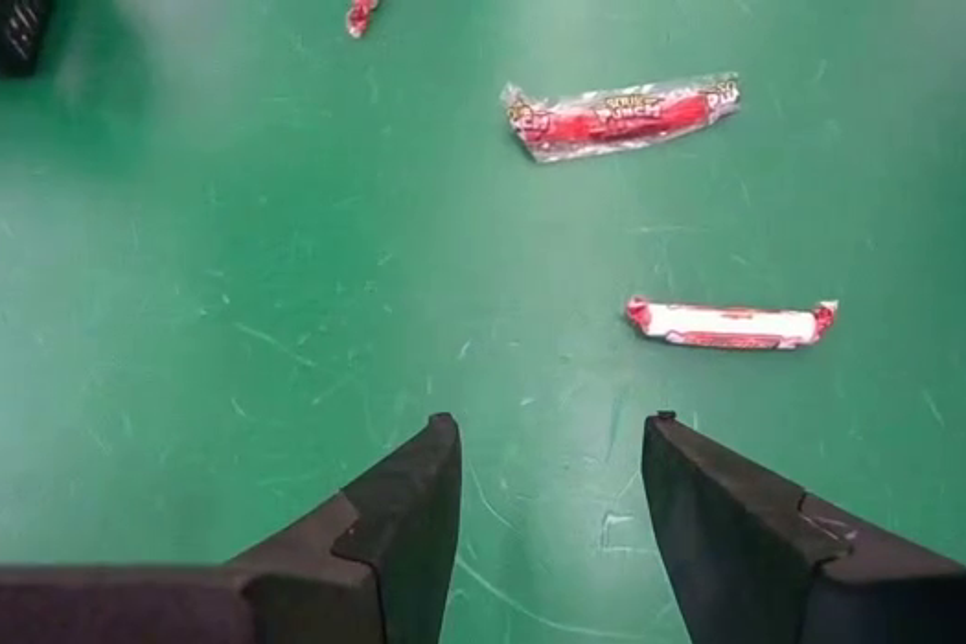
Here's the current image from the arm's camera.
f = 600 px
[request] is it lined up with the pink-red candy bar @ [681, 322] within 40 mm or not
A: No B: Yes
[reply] A: No
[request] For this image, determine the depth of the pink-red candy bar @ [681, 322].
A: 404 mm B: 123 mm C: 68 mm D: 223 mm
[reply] D: 223 mm
